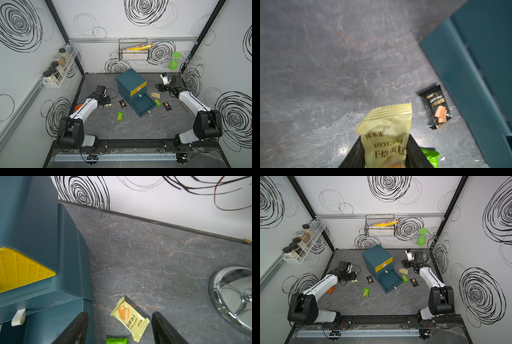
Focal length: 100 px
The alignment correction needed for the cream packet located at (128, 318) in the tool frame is 2.1 cm right and 13.5 cm down.
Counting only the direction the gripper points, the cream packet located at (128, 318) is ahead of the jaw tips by 9.1 cm.
